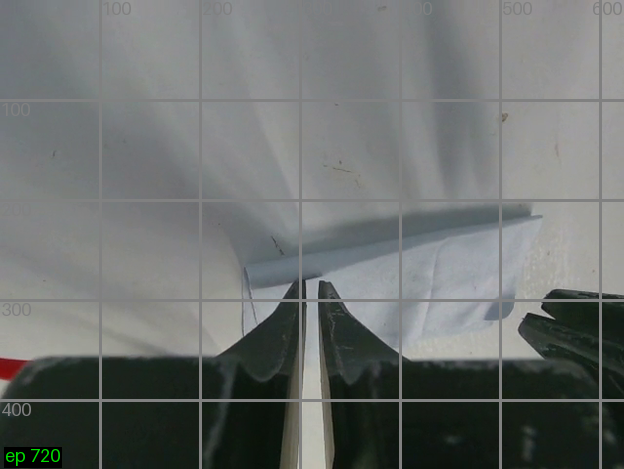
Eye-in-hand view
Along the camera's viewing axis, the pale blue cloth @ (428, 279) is 0.18 m out.
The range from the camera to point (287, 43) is 0.12 m.
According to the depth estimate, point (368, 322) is 0.19 m from the camera.
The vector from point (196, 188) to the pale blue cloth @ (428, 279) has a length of 0.12 m.
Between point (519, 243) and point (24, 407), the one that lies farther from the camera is point (519, 243).
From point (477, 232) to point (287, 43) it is 0.12 m.
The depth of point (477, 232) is 0.17 m.
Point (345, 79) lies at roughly 0.13 m from the camera.
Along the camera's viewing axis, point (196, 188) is 0.13 m out.
